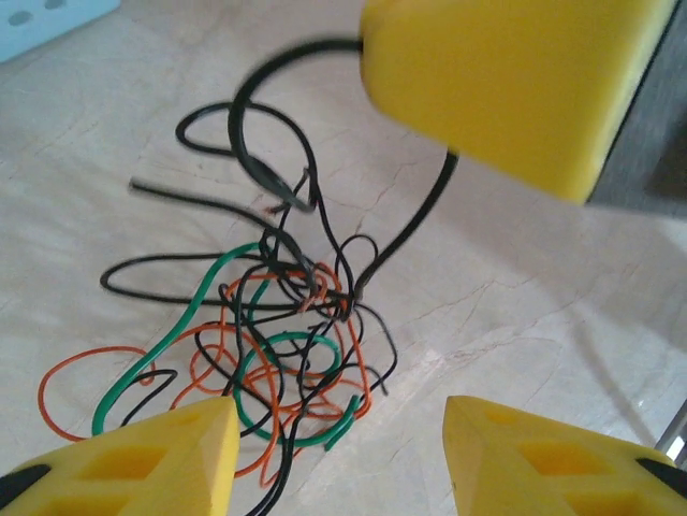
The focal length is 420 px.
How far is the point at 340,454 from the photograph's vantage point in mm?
208

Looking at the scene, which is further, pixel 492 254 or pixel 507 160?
pixel 492 254

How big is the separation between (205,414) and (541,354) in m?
0.230

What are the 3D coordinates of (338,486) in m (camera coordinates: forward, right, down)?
(0.206, 0.001, 0.112)

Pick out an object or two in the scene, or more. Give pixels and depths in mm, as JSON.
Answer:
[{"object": "pale table", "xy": [515, 324], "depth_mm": 250}]

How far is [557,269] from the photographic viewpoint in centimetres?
26.5

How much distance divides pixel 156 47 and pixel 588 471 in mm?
231

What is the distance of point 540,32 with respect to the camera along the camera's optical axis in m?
0.051

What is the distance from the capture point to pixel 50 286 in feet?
0.582

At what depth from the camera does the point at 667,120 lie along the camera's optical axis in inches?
2.19

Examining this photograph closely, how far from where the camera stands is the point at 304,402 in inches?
8.08

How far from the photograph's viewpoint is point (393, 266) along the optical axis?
9.02 inches

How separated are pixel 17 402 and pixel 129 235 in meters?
0.080

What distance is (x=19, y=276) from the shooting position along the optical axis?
174mm

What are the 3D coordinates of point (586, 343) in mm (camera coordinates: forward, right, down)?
(265, 158, 53)

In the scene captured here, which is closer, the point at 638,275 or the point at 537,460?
the point at 537,460

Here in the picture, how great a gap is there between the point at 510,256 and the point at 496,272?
15mm

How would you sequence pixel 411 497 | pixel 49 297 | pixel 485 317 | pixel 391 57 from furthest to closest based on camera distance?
1. pixel 485 317
2. pixel 411 497
3. pixel 49 297
4. pixel 391 57
